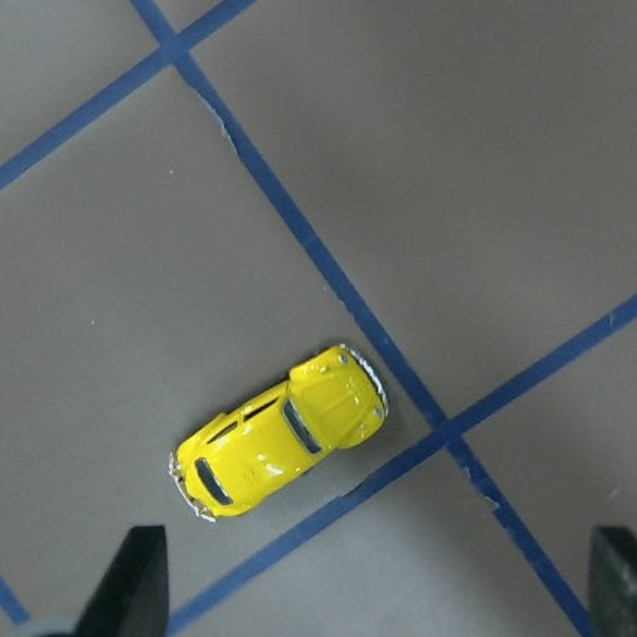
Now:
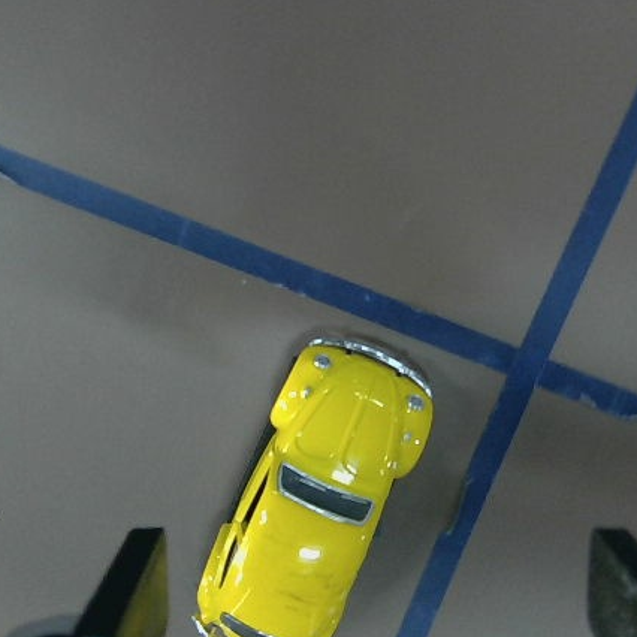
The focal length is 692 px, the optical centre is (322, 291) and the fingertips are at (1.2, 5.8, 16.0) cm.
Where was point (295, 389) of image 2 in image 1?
[317, 365]
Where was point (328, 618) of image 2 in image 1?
[256, 496]
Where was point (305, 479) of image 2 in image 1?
[296, 414]
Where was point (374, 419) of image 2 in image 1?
[350, 407]
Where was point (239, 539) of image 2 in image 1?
[239, 423]
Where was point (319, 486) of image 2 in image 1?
[301, 422]
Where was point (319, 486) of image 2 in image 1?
[301, 422]
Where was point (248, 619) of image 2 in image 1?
[216, 469]
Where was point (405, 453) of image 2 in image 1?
[355, 436]
